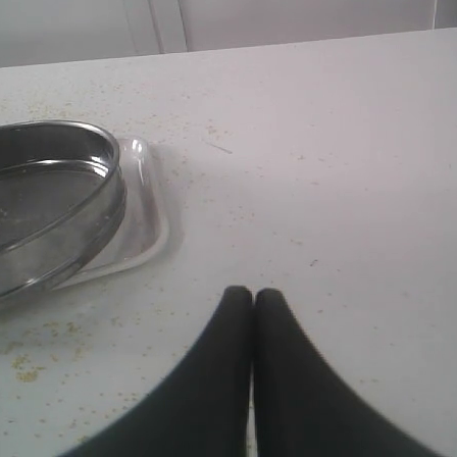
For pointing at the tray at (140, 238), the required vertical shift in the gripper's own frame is down.
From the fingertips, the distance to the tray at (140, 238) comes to 28.7 cm.
